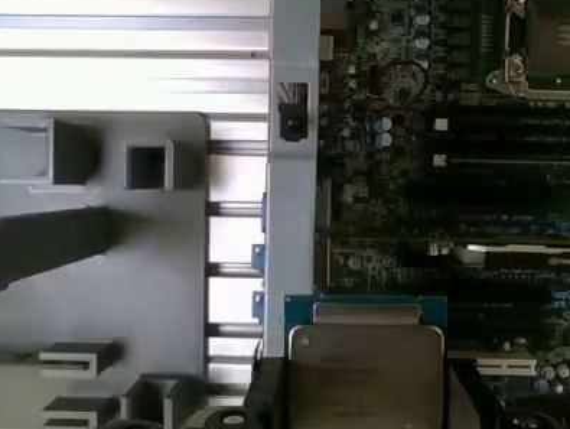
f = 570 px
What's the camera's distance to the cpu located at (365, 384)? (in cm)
Around 15.6 cm
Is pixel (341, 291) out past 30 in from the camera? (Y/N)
N
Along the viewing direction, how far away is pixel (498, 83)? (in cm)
Around 33.1 cm
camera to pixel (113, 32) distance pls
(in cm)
Around 37.0 cm
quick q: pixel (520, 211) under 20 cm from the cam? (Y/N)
N
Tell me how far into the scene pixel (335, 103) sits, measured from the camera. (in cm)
Around 33.4 cm
